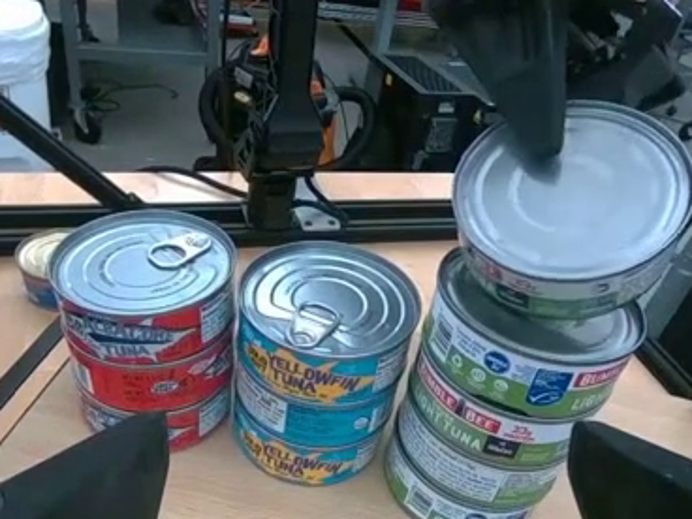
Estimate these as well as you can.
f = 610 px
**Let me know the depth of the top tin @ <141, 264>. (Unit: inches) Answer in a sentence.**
The top tin @ <141, 264> is at a depth of 11.4 in.

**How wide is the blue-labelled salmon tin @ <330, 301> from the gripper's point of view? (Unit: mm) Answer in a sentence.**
To fit around the blue-labelled salmon tin @ <330, 301>, the fingers should spread 78 mm.

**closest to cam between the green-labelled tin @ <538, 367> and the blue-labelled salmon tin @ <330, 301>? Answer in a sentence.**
Weighing the green-labelled tin @ <538, 367> against the blue-labelled salmon tin @ <330, 301> for camera distance, the nearer is the green-labelled tin.

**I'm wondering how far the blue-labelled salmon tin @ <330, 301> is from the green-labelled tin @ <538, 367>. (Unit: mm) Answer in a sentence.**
The actual distance between the green-labelled tin @ <538, 367> and the blue-labelled salmon tin @ <330, 301> is close to 102 mm.

